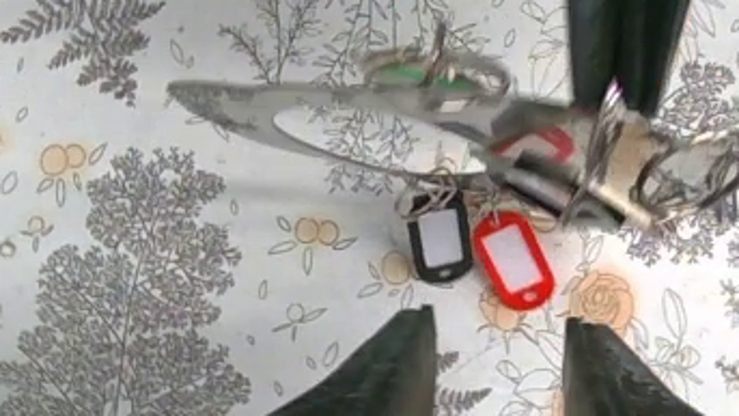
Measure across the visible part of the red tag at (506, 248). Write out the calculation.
True span ~ 4.1 cm
Opposite edges: (491, 213), (533, 308)
Span in pixels = sqrt((533 - 491)**2 + (308 - 213)**2) = 104 px
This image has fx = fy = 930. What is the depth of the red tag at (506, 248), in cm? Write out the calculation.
Distance from the camera = focal length * true span / span in pixels = 930 * 4.1 / 104 = 36.7 cm
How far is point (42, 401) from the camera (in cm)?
34.1
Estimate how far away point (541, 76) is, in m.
0.367
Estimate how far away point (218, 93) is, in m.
0.350
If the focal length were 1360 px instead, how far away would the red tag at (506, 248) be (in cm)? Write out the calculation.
Distance from the camera = focal length * true span / span in pixels = 1360 * 4.1 / 104 = 53.6 cm
